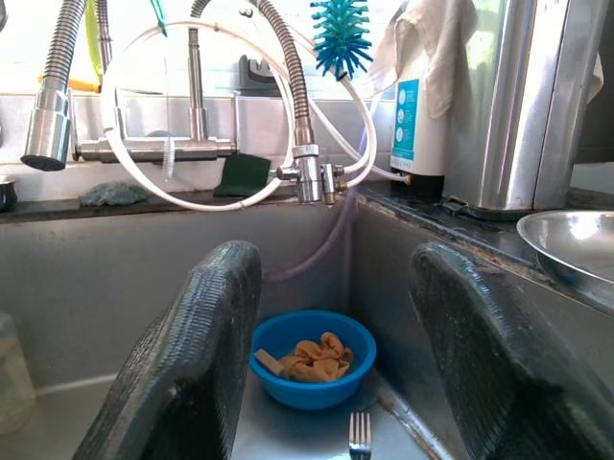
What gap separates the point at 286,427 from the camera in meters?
0.431

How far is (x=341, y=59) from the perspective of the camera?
368 millimetres

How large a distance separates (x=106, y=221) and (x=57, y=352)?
0.574 feet

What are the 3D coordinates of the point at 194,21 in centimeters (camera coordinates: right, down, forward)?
(-13.0, -23.4, 42.9)

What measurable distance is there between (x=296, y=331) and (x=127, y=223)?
0.262 metres

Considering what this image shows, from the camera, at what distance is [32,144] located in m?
0.234

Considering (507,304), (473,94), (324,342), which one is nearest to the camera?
(507,304)

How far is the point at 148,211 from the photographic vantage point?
451 mm

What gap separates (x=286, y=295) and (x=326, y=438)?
19.3 cm

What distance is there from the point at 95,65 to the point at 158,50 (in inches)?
2.88

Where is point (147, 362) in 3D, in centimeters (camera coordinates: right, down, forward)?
(-2.4, 2.0, 5.7)

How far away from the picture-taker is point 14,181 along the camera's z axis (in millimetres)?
430

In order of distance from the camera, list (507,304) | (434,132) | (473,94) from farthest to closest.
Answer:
(434,132)
(473,94)
(507,304)

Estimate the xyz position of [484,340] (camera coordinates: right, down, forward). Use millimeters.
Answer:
(30, 19, 65)

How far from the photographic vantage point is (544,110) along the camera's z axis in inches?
14.37

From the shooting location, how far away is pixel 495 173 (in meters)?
0.386

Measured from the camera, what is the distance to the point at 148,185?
0.428 meters

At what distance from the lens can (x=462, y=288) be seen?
74 mm

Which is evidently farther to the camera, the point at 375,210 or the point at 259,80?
the point at 259,80

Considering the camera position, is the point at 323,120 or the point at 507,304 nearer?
the point at 507,304

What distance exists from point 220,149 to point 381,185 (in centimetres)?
23.1

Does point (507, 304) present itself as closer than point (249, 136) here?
Yes

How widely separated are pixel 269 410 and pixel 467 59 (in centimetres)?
46.0
